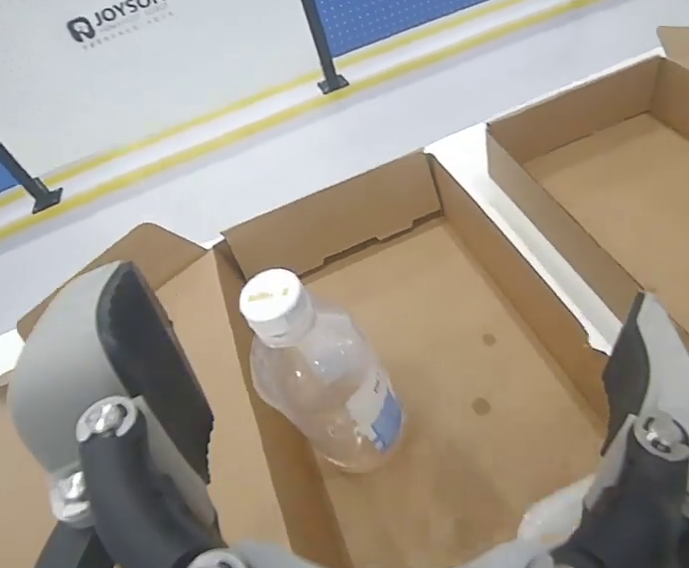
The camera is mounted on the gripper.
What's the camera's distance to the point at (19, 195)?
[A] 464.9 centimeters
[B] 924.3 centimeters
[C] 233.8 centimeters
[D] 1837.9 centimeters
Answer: C
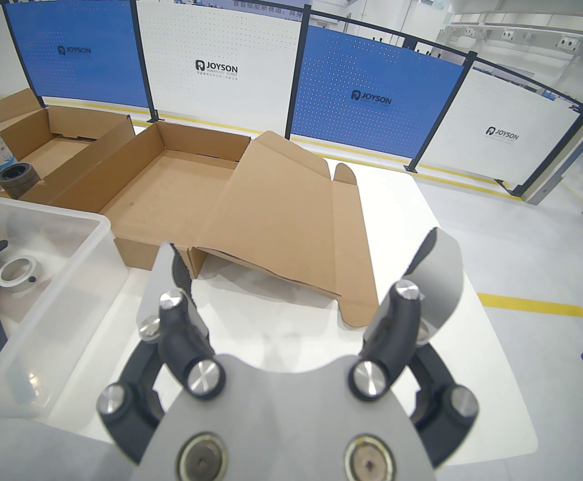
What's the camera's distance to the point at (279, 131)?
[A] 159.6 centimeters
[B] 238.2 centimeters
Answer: B
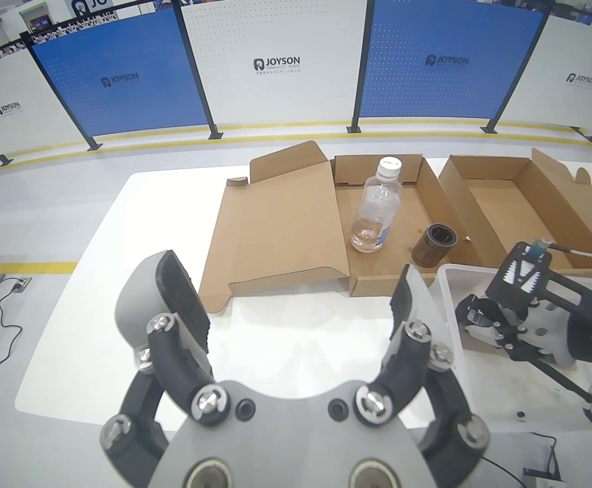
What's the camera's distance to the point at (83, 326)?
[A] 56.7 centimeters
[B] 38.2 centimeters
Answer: B
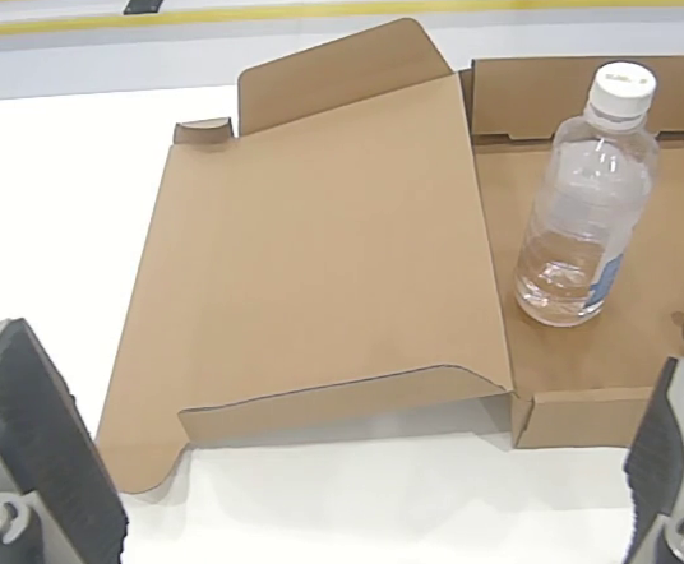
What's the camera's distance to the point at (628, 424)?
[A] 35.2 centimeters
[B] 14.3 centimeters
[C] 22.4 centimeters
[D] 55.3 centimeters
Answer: A
